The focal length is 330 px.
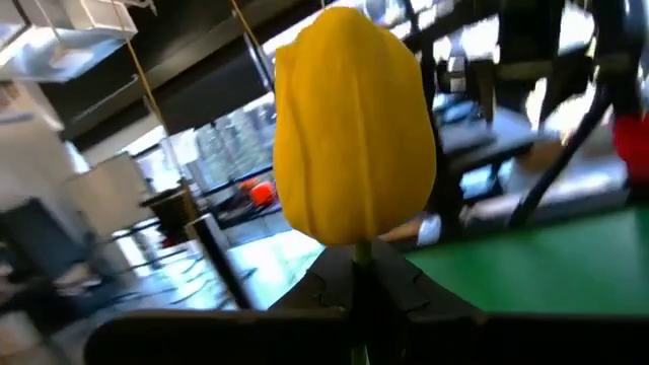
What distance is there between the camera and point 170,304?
3.423 metres

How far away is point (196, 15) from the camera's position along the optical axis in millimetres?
3300

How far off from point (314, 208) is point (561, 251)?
2.323ft

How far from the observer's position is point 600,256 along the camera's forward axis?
56.8cm

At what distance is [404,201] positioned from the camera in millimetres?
87

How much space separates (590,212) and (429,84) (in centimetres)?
43.9

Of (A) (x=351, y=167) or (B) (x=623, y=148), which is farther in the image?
(B) (x=623, y=148)

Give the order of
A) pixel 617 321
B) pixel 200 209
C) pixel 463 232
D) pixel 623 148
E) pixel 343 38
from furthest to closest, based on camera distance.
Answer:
pixel 200 209 > pixel 463 232 > pixel 623 148 > pixel 343 38 > pixel 617 321

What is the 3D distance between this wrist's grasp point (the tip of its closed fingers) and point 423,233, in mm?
818

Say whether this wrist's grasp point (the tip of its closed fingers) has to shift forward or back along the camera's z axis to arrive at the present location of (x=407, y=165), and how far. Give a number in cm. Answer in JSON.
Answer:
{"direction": "back", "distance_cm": 2.4}

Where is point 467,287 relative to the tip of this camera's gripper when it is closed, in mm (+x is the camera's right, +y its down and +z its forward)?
(263, 179, 527)

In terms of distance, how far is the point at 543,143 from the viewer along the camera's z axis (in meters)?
1.078

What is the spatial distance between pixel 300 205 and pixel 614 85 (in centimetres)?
77.1

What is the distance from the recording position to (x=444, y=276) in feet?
2.286

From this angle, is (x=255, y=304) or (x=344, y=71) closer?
(x=344, y=71)

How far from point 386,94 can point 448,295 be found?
4.8 centimetres

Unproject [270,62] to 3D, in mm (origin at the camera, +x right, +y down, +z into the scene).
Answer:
(-589, -1266, 3357)

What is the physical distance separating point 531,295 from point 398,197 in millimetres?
598

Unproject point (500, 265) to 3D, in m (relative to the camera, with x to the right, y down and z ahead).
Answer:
(0.348, 0.160, 0.658)

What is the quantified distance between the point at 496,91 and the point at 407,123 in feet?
1.098

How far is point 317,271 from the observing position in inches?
2.88

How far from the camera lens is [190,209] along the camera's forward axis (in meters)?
2.493

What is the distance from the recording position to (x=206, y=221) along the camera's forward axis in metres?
2.348

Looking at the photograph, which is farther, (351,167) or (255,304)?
(255,304)

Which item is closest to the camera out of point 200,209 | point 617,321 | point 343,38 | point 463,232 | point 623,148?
point 617,321

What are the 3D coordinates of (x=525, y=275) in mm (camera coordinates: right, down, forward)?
(366, 165, 602)

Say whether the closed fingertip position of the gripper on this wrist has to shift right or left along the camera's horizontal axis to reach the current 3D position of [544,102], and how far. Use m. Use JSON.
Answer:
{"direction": "right", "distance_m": 0.222}
